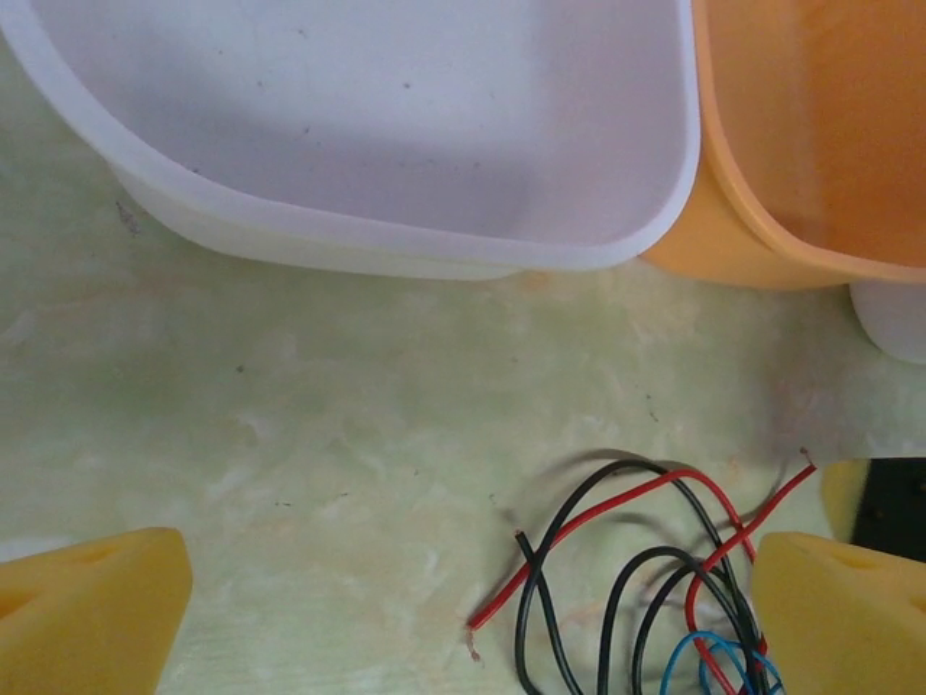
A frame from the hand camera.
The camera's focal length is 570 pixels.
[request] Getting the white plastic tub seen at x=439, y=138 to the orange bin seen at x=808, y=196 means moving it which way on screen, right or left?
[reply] right
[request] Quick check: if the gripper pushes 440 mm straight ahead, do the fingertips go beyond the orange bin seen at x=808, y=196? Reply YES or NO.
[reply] YES
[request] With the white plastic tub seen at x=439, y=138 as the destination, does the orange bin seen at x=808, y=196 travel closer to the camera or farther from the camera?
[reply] closer
